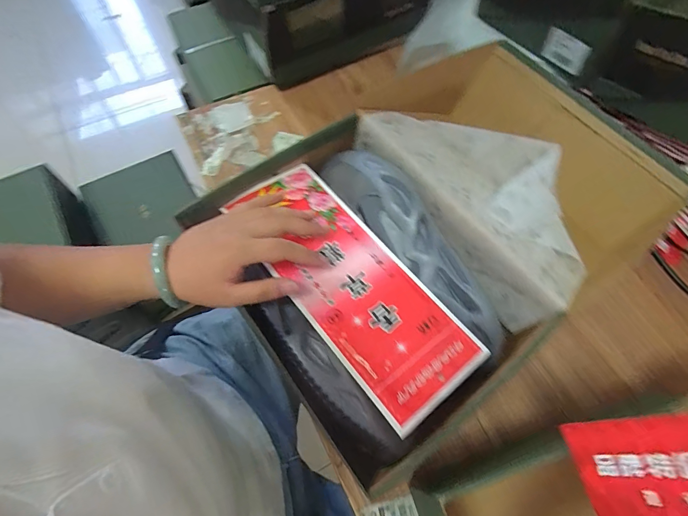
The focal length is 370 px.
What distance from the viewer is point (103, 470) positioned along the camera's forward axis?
203mm

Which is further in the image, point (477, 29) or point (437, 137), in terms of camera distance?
point (477, 29)

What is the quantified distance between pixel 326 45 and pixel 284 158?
0.298 meters

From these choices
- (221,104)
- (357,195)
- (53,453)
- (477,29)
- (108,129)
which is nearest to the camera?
(53,453)

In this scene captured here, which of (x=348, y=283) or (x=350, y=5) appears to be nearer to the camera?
(x=348, y=283)

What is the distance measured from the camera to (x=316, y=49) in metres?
0.616

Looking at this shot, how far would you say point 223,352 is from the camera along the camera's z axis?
0.520 m

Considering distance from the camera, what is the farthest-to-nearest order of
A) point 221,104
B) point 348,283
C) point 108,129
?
point 108,129 → point 221,104 → point 348,283

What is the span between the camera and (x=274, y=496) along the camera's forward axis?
37.6cm

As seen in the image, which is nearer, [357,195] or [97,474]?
[97,474]

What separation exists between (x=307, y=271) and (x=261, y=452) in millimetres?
199

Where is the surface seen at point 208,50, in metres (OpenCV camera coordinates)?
(-0.504, -0.776, 1.394)

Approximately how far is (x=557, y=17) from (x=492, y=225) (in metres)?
0.509

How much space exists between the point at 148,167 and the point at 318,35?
2.129 ft

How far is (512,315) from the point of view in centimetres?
39.4

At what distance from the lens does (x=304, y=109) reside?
0.634 m

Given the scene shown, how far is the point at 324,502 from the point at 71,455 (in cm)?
36.2

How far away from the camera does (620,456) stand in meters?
0.251

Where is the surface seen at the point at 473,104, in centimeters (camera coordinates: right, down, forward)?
(21.3, -25.3, 61.4)

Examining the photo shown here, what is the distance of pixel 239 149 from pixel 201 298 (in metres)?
0.325

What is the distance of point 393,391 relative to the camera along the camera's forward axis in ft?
1.055

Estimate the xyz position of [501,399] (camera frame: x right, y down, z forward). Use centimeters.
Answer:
(19.1, 17.2, 45.3)

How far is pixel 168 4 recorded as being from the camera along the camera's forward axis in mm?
2159
